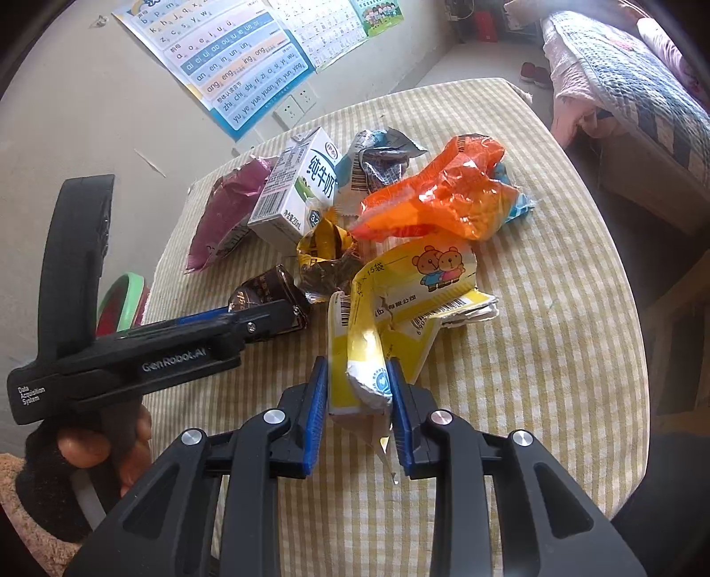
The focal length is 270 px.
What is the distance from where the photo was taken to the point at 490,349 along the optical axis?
0.452 feet

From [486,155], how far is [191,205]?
1.469 ft

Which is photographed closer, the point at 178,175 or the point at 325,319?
the point at 325,319

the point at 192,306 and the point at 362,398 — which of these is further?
the point at 192,306

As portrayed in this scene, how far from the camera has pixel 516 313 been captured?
13.8cm

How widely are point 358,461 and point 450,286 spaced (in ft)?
0.367

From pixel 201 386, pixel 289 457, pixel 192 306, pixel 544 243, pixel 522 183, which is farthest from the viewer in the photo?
pixel 192 306

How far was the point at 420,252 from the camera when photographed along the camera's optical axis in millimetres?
127

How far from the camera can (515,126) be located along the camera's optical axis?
18.9 cm

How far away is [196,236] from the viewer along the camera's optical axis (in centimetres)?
24.1

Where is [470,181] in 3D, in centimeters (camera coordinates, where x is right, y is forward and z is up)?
(5.7, 11.9, 5.9)

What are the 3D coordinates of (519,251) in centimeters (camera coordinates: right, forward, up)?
(10.5, 15.0, 3.1)

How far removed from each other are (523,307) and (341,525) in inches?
6.76

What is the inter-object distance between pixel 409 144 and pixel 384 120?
108 mm

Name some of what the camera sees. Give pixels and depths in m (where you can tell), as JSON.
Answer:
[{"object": "crushed yellow box", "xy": [399, 310], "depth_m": 0.131}, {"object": "pinyin poster", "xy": [231, 58]}, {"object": "bed", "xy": [629, 89]}]

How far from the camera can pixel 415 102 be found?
0.851 ft

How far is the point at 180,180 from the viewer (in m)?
0.513

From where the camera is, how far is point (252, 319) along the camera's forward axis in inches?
5.38
